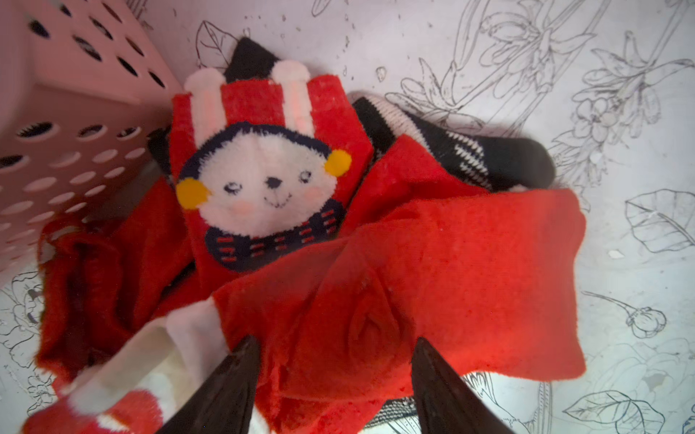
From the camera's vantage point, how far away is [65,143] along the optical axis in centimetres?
7.9

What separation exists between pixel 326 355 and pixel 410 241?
0.167ft

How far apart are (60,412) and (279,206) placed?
8.9 cm

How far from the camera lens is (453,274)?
9.6cm

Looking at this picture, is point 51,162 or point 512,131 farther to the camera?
point 512,131

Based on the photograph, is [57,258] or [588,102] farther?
[588,102]

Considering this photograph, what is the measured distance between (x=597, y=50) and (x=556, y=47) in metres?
0.019

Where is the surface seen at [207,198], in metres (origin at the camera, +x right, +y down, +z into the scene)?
(-0.047, -0.005, 0.090)

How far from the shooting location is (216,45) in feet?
0.412

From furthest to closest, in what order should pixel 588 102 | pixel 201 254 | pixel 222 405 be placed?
pixel 588 102, pixel 201 254, pixel 222 405

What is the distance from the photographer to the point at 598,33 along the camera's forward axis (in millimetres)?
117

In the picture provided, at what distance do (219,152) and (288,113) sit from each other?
0.031 metres

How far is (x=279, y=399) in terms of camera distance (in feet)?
0.317

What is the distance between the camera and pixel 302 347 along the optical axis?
92mm

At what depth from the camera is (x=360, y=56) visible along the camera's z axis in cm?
12.4

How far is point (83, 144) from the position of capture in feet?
0.281

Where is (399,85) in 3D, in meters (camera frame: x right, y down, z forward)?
(0.033, -0.062, 0.126)

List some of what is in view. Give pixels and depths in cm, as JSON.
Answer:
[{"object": "top red sock", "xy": [470, 282], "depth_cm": 9.8}]
